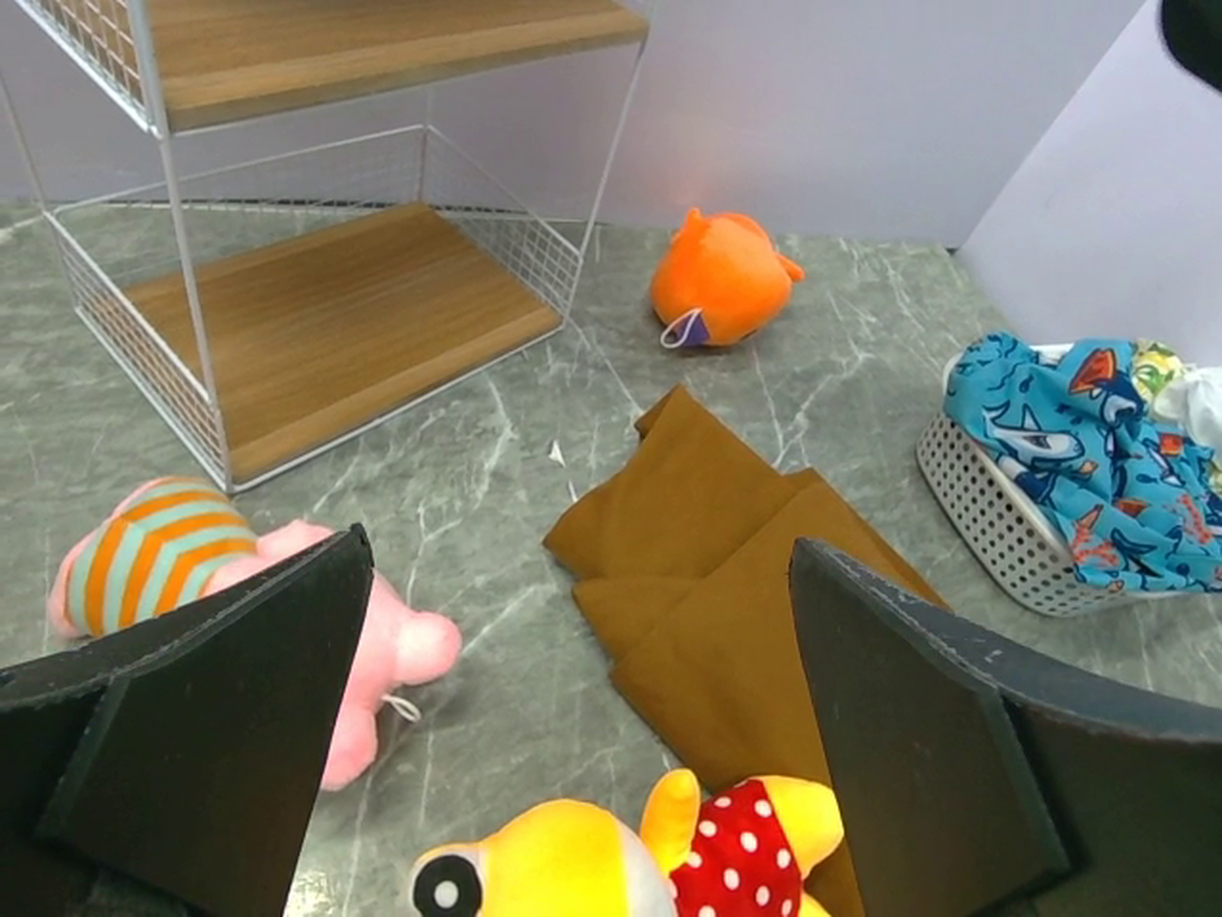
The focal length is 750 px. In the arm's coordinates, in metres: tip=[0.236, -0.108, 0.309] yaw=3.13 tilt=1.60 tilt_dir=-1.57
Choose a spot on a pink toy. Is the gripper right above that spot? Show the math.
Pink toy: pixel (409, 648)
Going straight down, the gripper lands at: (442, 847)
Gap right in the image ~ -0.030 m
Gap up in the image ~ 0.086 m
Image right, in the arm's axes = (cos(yaw), sin(yaw)) = (cos(3.13), sin(3.13)) = (-1.000, 0.012)
Image up, in the arm's axes = (-sin(yaw), cos(yaw)) = (-0.012, -1.000)
Move = gap right * image right + gap up * image up = -0.030 * (-1.000, 0.012) + 0.086 * (-0.012, -1.000) = (0.029, -0.086) m
Goal = tip + move = (0.236, -0.108) + (0.029, -0.086) = (0.265, -0.194) m
Length of the move = sqrt(0.029**2 + (-0.086)**2) = 0.091 m
Lined up (within 0.02 m)? 0.091 >= 0.02, so no
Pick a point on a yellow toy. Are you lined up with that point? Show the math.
Yellow toy: pixel (732, 854)
Going straight down, the gripper lands at: (442, 847)
Gap right in the image ~ 0.135 m
Gap up in the image ~ 0.008 m
Image right, in the arm's axes = (cos(yaw), sin(yaw)) = (cos(3.13), sin(3.13)) = (-1.000, 0.012)
Image up, in the arm's axes = (-sin(yaw), cos(yaw)) = (-0.012, -1.000)
Move = gap right * image right + gap up * image up = 0.135 * (-1.000, 0.012) + 0.008 * (-0.012, -1.000) = (-0.135, -0.006) m
Goal = tip + move = (0.236, -0.108) + (-0.135, -0.006) = (0.101, -0.114) m
Length of the move = sqrt((-0.135)**2 + (-0.006)**2) = 0.135 m
Lined up (within 0.02 m)? 0.135 >= 0.02, so no
